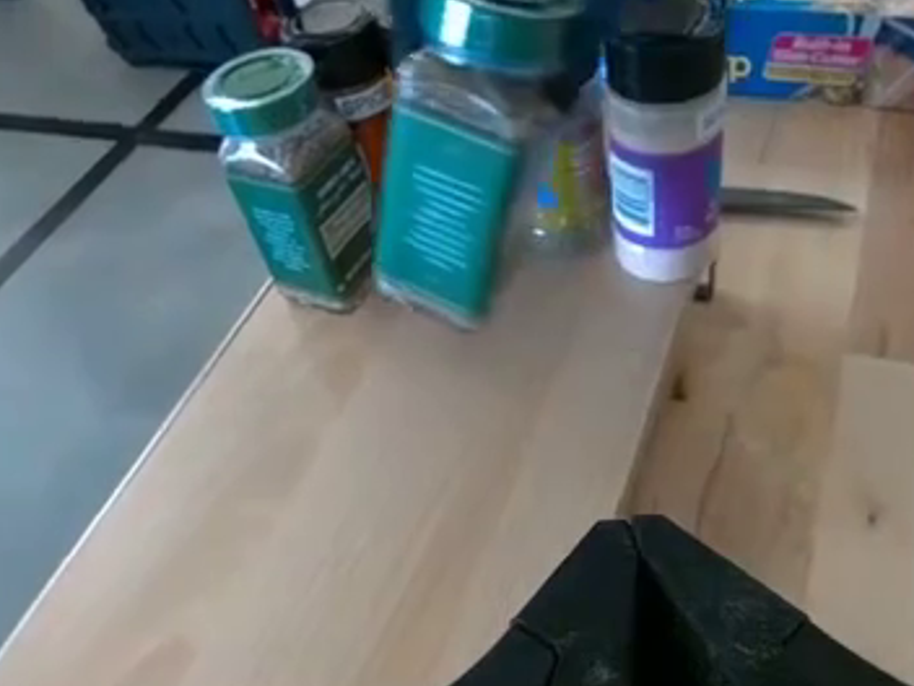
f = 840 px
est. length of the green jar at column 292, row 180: 4.3 in
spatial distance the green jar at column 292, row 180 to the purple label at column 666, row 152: 5.8 in
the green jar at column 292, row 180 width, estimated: 2.1 in
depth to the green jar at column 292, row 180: 13.0 in
